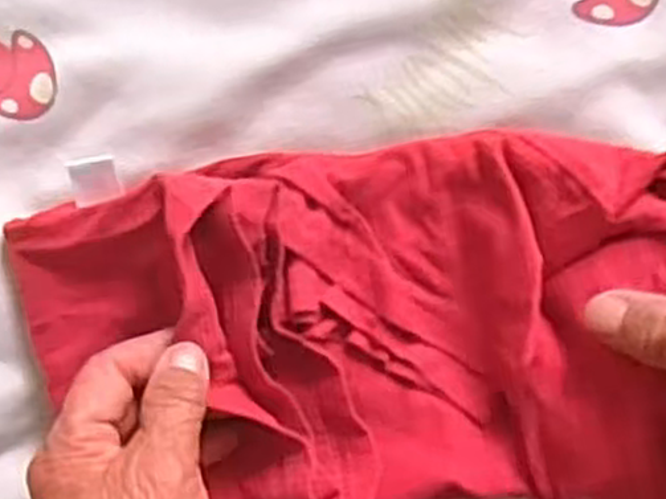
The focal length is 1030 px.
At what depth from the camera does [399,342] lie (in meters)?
0.412

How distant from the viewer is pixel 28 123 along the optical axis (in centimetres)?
41.8

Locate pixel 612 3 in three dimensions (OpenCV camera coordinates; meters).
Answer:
(0.106, -0.094, 0.407)

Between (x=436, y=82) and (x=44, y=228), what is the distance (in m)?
0.165

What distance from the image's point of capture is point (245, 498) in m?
0.403

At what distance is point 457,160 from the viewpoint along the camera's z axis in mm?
395

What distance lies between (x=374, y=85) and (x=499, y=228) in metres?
0.076

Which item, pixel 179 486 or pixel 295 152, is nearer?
pixel 179 486

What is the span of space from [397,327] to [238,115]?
0.346 feet

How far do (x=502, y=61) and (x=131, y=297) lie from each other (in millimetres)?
172

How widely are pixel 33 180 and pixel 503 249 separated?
0.630 feet

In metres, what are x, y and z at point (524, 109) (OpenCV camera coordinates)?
(0.073, -0.054, 0.408)

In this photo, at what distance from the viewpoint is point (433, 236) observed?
1.332ft

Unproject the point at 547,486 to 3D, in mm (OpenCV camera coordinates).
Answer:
(78, 87, 387)

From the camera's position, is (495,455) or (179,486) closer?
(179,486)

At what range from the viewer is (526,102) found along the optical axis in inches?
16.04

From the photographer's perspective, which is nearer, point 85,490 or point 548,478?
point 85,490

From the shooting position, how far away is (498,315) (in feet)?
1.295

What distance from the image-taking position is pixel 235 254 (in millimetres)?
387

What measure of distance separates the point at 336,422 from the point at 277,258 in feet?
0.244

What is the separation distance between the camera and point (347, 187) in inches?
15.96
